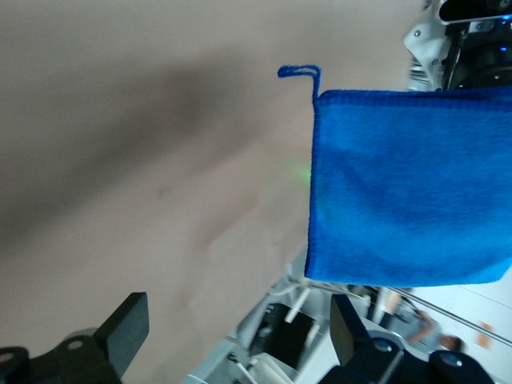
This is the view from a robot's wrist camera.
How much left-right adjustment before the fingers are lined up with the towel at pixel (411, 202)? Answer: 5.0in to the right.
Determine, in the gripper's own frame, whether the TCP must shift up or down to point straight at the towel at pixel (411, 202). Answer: Up.
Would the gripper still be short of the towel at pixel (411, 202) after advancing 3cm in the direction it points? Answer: Yes.
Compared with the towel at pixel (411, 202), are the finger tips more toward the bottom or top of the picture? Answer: Bottom.
